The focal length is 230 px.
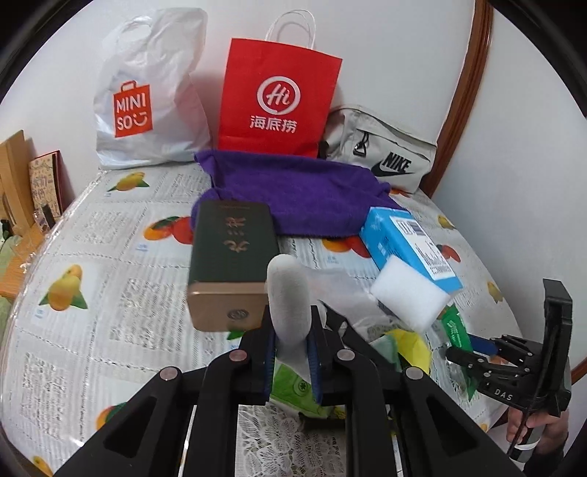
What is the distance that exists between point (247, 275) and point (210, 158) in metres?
0.286

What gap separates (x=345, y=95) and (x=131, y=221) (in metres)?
0.581

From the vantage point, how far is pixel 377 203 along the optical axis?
1.255ft

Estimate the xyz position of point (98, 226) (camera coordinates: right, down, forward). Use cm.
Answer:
(-27.4, -4.0, 23.4)

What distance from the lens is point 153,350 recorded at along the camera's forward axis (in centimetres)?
15.8

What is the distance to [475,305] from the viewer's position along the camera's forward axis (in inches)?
11.62

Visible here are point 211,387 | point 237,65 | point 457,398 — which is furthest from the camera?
point 237,65

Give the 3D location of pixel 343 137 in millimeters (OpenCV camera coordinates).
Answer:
(126, -278, 470)

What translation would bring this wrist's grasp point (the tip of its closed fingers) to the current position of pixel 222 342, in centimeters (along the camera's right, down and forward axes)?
(-6.0, 4.4, 5.4)

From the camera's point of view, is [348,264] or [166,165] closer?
[348,264]

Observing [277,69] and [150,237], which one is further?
[277,69]

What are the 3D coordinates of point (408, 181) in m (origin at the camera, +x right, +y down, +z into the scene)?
(0.327, -0.202, 0.536)

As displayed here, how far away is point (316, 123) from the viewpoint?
421 mm

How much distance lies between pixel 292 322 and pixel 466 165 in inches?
32.43

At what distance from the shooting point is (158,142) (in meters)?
0.323

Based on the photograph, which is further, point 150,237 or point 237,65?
point 237,65

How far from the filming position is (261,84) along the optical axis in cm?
34.5

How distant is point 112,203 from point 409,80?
803 mm

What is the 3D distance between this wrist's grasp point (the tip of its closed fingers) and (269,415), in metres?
0.096

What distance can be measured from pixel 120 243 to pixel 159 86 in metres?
0.261

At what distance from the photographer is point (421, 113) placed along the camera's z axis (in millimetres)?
535

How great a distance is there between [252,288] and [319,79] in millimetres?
430

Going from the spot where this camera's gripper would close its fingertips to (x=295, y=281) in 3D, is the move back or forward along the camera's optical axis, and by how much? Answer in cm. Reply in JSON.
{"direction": "back", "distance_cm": 4.6}

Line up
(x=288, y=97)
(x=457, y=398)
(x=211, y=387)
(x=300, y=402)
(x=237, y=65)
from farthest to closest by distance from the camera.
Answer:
(x=288, y=97), (x=237, y=65), (x=457, y=398), (x=300, y=402), (x=211, y=387)

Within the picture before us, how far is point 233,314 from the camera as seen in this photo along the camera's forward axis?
17.3cm

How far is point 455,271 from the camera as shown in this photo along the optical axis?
350 mm

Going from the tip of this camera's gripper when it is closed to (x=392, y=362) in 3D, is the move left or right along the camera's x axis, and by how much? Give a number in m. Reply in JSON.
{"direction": "right", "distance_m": 0.077}
